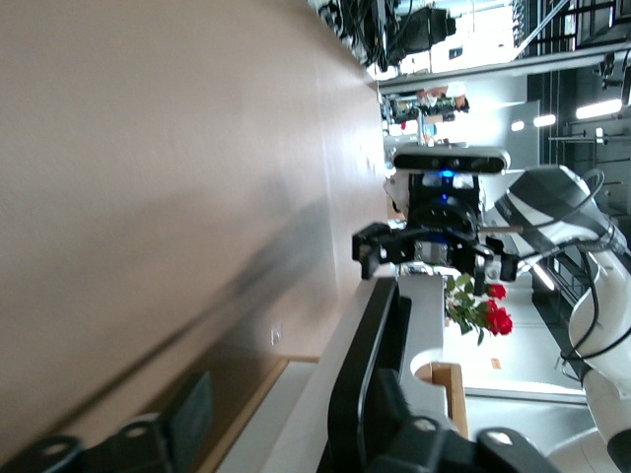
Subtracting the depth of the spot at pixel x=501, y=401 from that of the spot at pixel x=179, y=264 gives -116.6 centimetres.
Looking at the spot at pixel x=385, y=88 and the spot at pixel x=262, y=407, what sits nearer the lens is the spot at pixel x=262, y=407.
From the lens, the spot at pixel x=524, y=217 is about 47.0 centimetres away.
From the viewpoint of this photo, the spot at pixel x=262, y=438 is 34.0 centimetres away.
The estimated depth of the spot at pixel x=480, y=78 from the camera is 122.0 centimetres.
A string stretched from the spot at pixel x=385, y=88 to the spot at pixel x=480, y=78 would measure 30.2 centimetres.
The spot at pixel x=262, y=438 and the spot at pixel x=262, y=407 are 4.2 centimetres apart.
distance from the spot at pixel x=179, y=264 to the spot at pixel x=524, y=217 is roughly 40.5 centimetres
